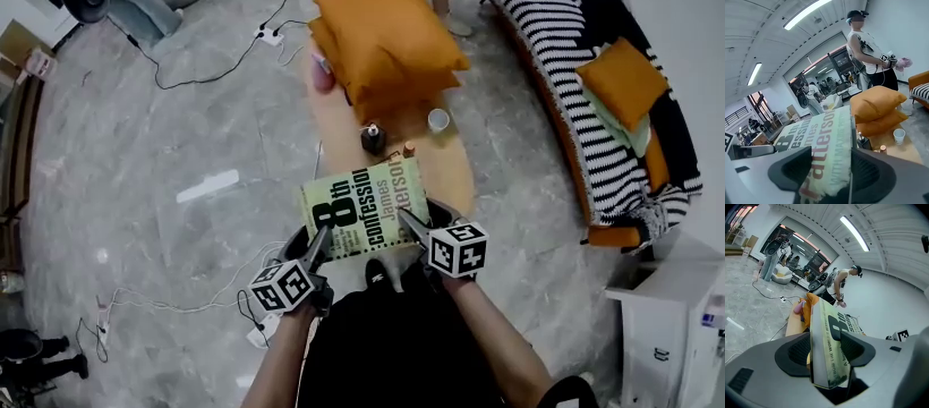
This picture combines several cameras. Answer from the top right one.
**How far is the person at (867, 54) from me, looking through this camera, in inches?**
I'd say 28.9 inches.

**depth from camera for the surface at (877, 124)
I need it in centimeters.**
Approximately 45.8 centimeters.

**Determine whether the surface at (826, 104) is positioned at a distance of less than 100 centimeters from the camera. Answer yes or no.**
no

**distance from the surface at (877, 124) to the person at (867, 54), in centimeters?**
Straight line: 76.2 centimeters.

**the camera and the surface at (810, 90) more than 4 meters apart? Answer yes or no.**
no

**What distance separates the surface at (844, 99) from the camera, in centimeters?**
311.4 centimeters or so.

